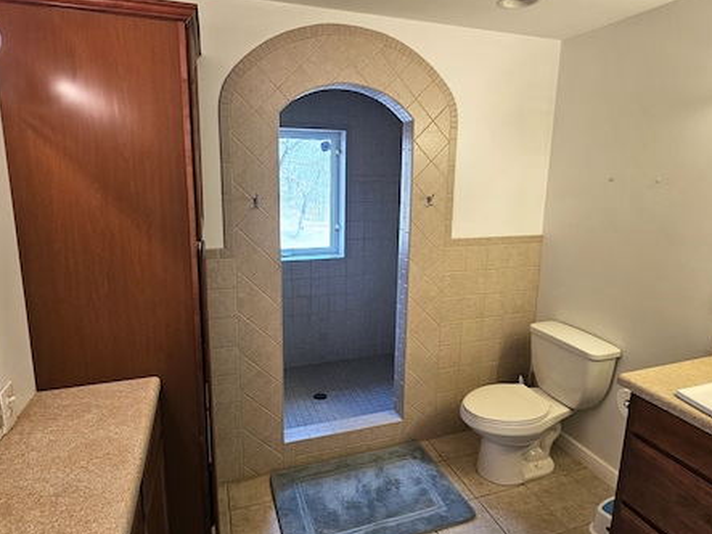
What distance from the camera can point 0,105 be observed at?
121cm

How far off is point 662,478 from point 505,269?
1298 mm

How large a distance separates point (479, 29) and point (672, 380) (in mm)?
1880

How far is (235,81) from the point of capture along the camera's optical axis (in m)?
1.86

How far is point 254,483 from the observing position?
228 cm

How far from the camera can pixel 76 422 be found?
1.27 m

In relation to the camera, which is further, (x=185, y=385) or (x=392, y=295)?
(x=392, y=295)

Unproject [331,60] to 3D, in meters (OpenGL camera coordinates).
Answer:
(-0.12, 1.00, -1.99)

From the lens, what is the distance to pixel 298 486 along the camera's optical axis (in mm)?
2243

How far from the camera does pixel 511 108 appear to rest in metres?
2.40

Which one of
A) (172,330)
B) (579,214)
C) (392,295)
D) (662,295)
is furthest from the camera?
(392,295)

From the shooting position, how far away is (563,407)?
7.61 ft

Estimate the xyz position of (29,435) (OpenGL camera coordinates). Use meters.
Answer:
(-0.93, -0.47, -1.20)

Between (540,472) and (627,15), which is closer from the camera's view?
(627,15)

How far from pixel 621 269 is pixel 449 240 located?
0.86m

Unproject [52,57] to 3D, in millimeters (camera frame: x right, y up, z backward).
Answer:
(-918, 635, -1224)

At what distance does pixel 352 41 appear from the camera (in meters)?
2.01

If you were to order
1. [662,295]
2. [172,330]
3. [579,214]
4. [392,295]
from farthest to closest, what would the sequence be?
1. [392,295]
2. [579,214]
3. [662,295]
4. [172,330]

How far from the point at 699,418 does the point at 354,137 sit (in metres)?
2.68

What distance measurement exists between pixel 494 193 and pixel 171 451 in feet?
6.79

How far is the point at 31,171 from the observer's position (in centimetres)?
127

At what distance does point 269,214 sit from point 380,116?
1.72 metres
